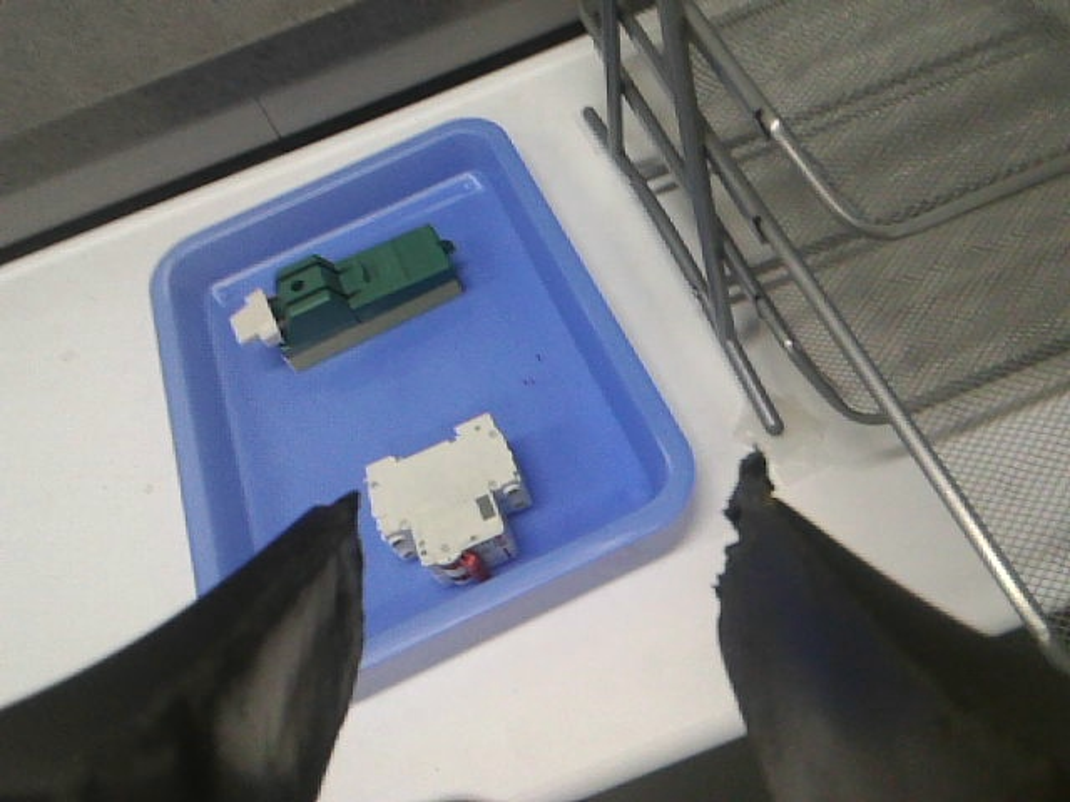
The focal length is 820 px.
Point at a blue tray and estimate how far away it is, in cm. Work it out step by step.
Location: (529, 350)
Endpoints: (184, 497), (609, 311)
Apparent span = √((609 − 184)² + (497 − 311)²) = 464 px
Physical span ≈ 26.2 cm
Distance = focal length × physical span ÷ apparent span = 820 × 26.2 ÷ 464 = 46.3 cm
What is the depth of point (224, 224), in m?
0.569
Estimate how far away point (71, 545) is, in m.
0.499
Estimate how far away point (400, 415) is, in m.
0.495
